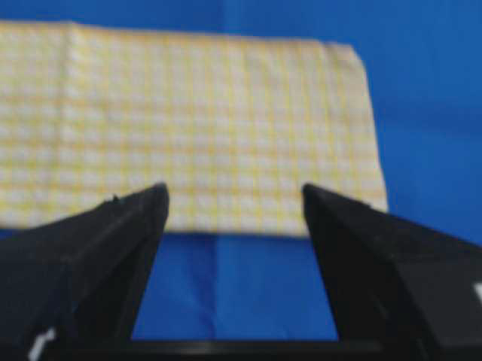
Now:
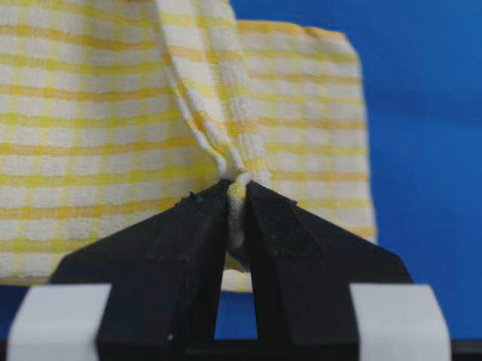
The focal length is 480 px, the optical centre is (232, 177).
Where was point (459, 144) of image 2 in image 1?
[410, 148]
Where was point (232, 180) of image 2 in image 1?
moved
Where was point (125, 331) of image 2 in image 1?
on the gripper
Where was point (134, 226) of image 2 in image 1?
on the gripper
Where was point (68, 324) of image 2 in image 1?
moved
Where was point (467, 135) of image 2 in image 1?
[416, 142]
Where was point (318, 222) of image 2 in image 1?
on the gripper
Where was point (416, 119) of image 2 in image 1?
[380, 130]
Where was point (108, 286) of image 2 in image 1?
on the gripper
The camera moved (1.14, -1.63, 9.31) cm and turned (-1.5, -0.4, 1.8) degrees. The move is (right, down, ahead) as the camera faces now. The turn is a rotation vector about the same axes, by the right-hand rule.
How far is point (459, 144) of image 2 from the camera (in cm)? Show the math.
Same point in image 1: (410, 148)
Lens distortion: small
Corrected for the turn = (410, 148) rotated by (1.5, 0.4, -1.8) degrees = (413, 130)
Disparity in x = 413 − 459 = -46 px
Pixels from centre = 413 − 232 = 181 px
Depth = (focal length × move right − pixels from centre × move ahead) / disparity = (480 × 1.14 − 181 × 9.31) / (-46) = (547.2 − 1685.11) / (-46) = -1137.91 / (-46) = 24.7 cm
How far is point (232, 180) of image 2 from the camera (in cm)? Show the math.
Same point in image 1: it moved, so can't triangulate
Depth by eye ≈ 14.8 cm
